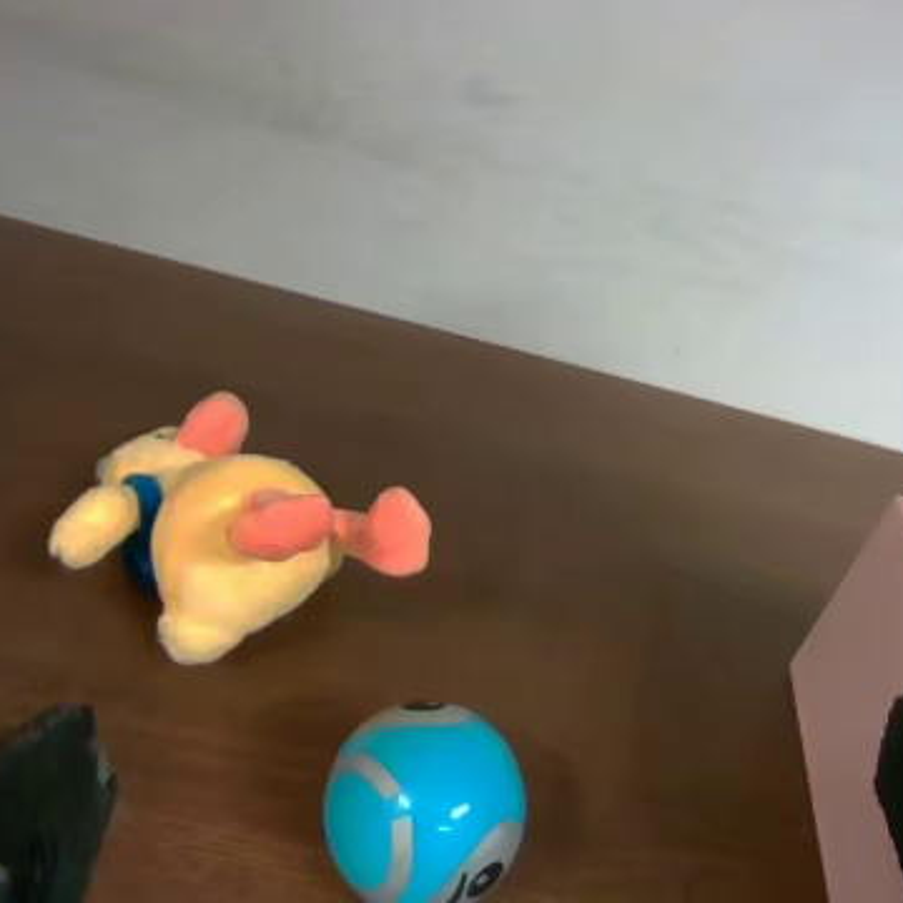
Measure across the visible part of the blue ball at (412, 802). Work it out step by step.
True size: about 5.6 cm
Edges: (324, 802), (525, 802)
Size in the image = 525 - 324 = 201 px
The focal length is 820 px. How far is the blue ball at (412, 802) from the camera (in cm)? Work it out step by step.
Distance from the camera = focal length * true size / size in the image = 820 * 5.6 / 201 = 22.8 cm
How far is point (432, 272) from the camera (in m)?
0.591
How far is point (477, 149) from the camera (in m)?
0.548
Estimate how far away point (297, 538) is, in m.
0.254
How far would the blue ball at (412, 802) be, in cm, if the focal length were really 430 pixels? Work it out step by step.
Distance from the camera = focal length * true size / size in the image = 430 * 5.6 / 201 = 12.0 cm
